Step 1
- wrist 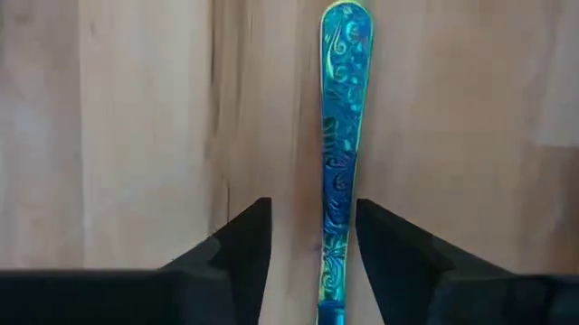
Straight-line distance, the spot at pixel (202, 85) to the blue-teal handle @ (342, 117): 55 mm.
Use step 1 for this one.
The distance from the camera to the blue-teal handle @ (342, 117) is 108 mm.
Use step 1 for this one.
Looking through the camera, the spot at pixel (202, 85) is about 113 mm away.
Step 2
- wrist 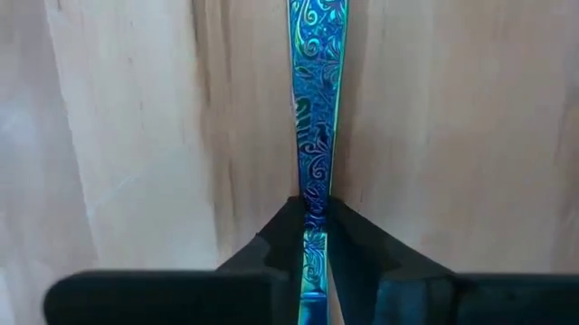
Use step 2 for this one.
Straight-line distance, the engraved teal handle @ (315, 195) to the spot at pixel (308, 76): 40 mm.
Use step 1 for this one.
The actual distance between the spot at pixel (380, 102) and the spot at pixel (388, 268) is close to 63 mm.
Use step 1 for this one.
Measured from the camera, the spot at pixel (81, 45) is 112 mm away.
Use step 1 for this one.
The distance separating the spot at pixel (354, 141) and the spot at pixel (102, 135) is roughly 99 mm.
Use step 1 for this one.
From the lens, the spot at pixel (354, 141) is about 110 mm away.
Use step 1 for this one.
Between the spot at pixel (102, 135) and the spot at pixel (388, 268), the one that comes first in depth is the spot at pixel (388, 268).
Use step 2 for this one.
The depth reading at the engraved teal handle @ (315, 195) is 102 mm.
